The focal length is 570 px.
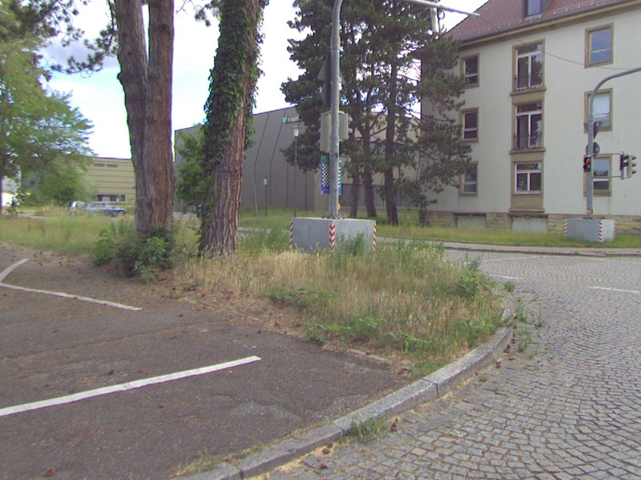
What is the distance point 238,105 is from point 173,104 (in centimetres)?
126

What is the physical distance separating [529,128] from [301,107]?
1401 cm

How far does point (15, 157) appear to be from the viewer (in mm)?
35111

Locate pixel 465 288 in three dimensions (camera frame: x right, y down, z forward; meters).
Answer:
(2.01, 0.64, 8.00)

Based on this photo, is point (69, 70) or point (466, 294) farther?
point (69, 70)

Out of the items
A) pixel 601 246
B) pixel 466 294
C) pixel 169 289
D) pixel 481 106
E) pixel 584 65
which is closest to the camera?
pixel 466 294

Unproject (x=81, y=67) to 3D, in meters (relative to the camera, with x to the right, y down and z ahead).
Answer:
(-6.47, -4.49, 15.09)

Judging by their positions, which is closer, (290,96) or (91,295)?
(91,295)

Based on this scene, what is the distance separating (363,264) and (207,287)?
2.96 metres

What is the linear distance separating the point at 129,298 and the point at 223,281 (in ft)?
4.58

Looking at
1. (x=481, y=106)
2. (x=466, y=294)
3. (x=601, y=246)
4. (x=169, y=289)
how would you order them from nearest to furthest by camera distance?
(x=466, y=294) → (x=169, y=289) → (x=601, y=246) → (x=481, y=106)

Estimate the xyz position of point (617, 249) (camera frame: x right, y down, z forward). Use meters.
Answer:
(10.41, 0.30, 20.20)

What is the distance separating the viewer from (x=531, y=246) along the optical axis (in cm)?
2098

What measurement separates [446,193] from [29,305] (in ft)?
113

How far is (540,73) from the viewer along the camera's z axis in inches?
1467

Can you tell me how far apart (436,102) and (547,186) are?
9936 millimetres

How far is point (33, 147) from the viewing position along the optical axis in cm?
3600

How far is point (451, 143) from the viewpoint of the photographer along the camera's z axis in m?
34.9

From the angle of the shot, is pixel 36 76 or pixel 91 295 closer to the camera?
pixel 91 295

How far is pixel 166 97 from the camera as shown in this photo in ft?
33.6

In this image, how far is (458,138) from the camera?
38123 mm

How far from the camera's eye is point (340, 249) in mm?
10833

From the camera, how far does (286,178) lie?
52961 mm
